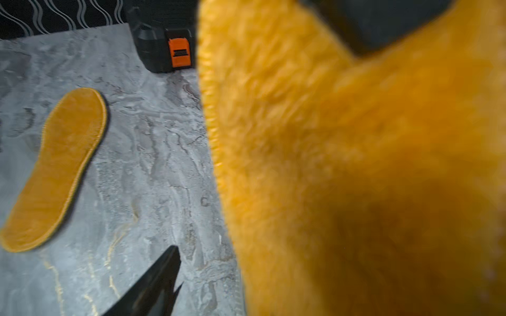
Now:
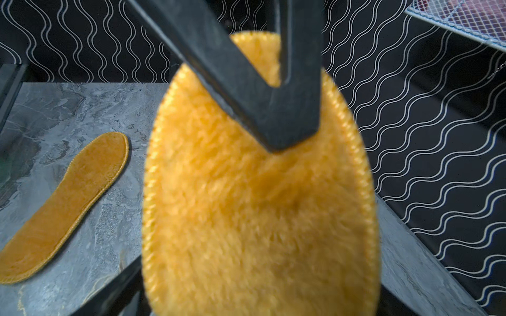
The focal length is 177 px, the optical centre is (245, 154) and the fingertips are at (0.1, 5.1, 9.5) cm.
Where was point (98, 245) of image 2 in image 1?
[105, 201]
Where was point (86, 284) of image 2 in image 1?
[106, 235]
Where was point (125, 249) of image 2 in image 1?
[135, 199]
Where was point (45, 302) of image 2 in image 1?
[72, 257]
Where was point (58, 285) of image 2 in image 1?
[78, 242]
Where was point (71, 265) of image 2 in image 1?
[85, 223]
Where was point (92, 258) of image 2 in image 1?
[104, 213]
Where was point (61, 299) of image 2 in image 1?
[87, 252]
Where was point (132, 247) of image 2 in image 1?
[141, 196]
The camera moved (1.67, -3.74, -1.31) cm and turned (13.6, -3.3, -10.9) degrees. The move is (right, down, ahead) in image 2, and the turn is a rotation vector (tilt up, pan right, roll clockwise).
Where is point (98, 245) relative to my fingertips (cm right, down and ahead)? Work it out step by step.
Match in image 1: (105, 201)
Lens distortion: small, but non-square pixels can throw off triangulation
Estimated depth ≈ 23.8 cm
Right of the camera ≈ -19.8 cm
Down from the camera ≈ 11.4 cm
Offset = (right, down, depth) - fingertips = (-19.8, 11.4, 23.8) - (0.1, 5.1, 9.5) = (-19.9, 6.3, 14.3) cm
Between the fingers? no
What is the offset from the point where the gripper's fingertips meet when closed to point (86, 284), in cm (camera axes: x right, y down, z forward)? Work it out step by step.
Match in image 1: (106, 235)
Lens distortion: small, but non-square pixels can throw off triangulation
Estimated depth ≈ 21.1 cm
Right of the camera ≈ -18.9 cm
Down from the camera ≈ 14.5 cm
Offset = (right, down, depth) - fingertips = (-18.9, 14.5, 21.1) - (0.1, 5.1, 9.5) = (-19.0, 9.4, 11.6) cm
Between the fingers? no
